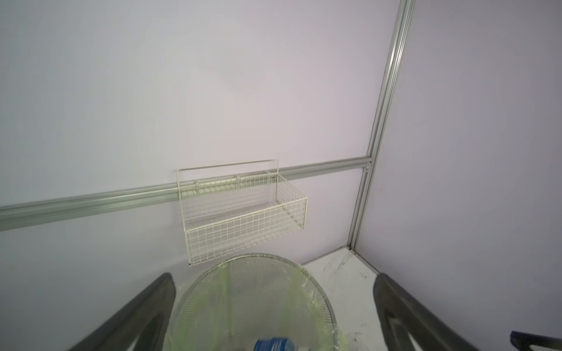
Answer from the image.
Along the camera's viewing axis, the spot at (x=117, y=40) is 0.34 m out.
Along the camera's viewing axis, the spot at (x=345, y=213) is 0.86 m out.
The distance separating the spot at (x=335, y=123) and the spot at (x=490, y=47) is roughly 0.39 m.
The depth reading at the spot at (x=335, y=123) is 0.65 m.
